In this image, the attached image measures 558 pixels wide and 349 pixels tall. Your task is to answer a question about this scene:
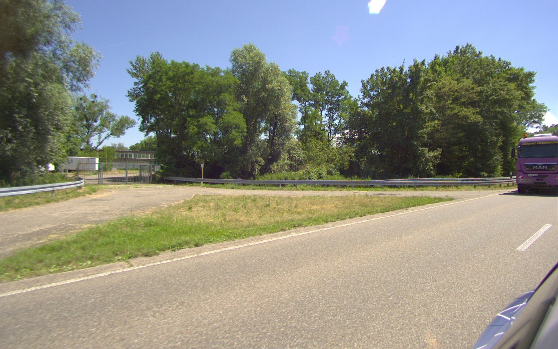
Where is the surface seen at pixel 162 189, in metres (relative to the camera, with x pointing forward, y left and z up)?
(21.35, 8.33, -1.31)

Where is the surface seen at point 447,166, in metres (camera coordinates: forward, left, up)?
(27.42, -16.40, 0.41)

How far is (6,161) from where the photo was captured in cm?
1784

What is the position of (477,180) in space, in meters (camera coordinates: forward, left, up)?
(23.24, -16.26, -0.70)

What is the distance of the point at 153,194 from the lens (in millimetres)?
17253

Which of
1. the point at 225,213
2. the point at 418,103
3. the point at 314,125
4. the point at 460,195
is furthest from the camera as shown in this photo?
the point at 314,125

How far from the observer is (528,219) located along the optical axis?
856 cm

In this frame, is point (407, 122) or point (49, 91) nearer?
point (49, 91)

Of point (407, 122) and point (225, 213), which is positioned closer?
point (225, 213)

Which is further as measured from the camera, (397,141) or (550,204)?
(397,141)

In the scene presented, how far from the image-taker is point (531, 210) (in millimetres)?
10360

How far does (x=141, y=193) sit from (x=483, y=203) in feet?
60.1

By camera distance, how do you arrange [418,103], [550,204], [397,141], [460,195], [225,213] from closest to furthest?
[225,213] → [550,204] → [460,195] → [397,141] → [418,103]

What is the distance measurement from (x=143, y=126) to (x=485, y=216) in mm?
49149

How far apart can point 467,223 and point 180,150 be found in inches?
1240

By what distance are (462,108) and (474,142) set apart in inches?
147

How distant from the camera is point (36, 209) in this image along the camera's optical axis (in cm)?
1093

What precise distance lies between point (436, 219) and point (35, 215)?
12.6 metres

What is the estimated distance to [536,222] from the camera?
318 inches

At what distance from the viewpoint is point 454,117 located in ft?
89.6

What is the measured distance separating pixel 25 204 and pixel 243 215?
963 centimetres

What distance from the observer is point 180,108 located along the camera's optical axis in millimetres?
37048

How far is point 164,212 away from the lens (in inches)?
350
